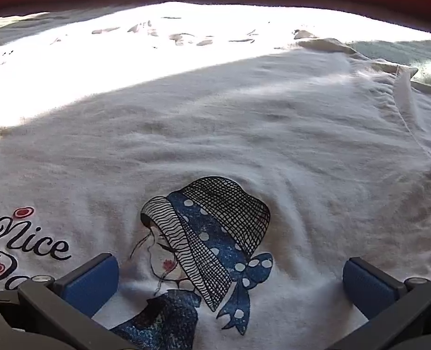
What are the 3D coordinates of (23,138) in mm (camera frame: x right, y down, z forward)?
(-150, -29, 242)

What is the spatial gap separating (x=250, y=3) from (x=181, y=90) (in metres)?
0.349

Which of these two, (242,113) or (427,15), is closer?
(242,113)

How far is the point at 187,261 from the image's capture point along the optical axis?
153mm

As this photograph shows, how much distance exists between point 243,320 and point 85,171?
13.2 cm

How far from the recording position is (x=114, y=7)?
0.586 metres

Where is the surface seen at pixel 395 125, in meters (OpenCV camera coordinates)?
(0.128, -0.036, 0.223)

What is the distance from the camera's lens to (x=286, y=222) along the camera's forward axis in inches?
6.56

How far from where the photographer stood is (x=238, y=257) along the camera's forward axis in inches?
6.09

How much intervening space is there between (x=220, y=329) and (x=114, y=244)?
6.6cm

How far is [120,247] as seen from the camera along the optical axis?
0.160 metres

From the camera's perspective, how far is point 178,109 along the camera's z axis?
249 mm

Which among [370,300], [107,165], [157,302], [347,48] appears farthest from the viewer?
[347,48]

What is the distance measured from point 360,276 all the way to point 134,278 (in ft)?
0.310

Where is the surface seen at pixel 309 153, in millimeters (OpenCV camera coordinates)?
(57, -13, 205)

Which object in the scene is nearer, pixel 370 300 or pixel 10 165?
pixel 370 300

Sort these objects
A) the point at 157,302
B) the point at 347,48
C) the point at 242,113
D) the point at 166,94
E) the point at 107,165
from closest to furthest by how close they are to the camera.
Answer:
1. the point at 157,302
2. the point at 107,165
3. the point at 242,113
4. the point at 166,94
5. the point at 347,48

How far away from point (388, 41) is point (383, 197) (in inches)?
12.48

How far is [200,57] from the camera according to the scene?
0.328m

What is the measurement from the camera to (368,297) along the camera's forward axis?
0.107 m

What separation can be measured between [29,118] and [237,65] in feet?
0.623

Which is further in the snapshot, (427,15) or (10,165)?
(427,15)

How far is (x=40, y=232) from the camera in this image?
0.168 meters
